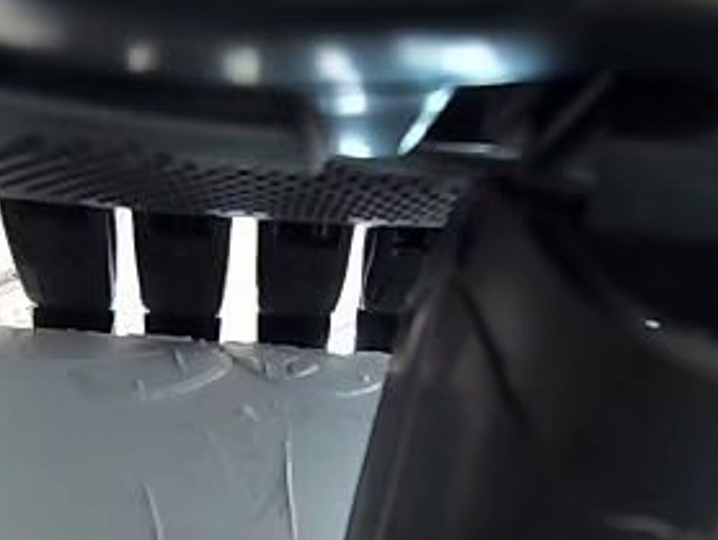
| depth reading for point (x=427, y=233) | 12 centimeters |
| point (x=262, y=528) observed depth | 11 centimeters |
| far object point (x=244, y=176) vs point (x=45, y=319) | Point (x=45, y=319) |
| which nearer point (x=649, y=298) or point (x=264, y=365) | Point (x=649, y=298) |
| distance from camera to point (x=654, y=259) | 5 centimeters |
